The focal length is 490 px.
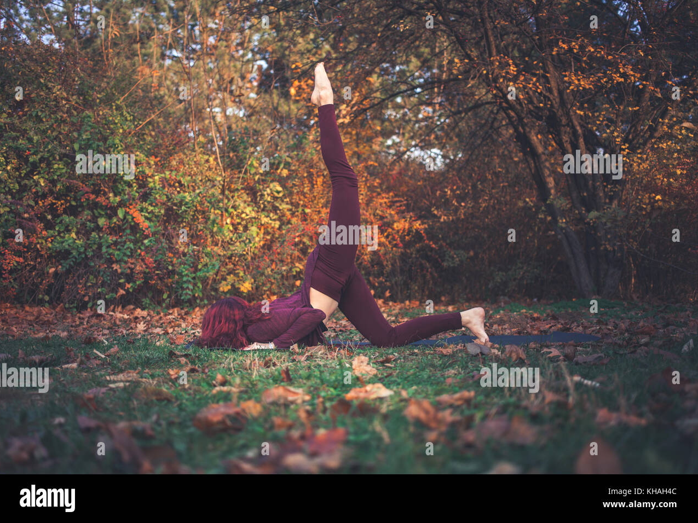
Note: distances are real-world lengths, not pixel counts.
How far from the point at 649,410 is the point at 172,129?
32.0 feet

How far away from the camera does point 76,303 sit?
7.70m

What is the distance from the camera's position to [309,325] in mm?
3660

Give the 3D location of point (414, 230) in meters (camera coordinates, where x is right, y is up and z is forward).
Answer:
(1.39, 0.66, 10.39)

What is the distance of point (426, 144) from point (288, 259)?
401 centimetres

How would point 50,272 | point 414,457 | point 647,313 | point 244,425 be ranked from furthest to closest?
point 50,272, point 647,313, point 244,425, point 414,457

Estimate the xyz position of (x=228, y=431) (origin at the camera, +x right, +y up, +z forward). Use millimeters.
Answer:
(-412, -581, 1674)

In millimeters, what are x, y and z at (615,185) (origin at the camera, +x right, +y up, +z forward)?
(4521, 1298, 8328)

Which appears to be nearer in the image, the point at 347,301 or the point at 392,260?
the point at 347,301

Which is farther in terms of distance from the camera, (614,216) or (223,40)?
(223,40)

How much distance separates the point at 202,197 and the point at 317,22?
3.49 meters

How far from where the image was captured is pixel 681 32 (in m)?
7.57

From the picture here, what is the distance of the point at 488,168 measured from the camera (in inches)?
406

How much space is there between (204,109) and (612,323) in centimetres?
1095

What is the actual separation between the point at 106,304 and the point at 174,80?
915 centimetres

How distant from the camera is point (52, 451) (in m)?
1.55

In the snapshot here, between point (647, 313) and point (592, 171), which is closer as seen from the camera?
point (647, 313)

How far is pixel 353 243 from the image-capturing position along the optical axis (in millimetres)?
3637

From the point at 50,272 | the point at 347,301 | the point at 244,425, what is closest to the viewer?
the point at 244,425

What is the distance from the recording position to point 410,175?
35.5ft

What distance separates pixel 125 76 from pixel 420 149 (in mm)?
5846

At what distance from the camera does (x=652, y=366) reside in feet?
8.56

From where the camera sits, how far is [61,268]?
7633mm
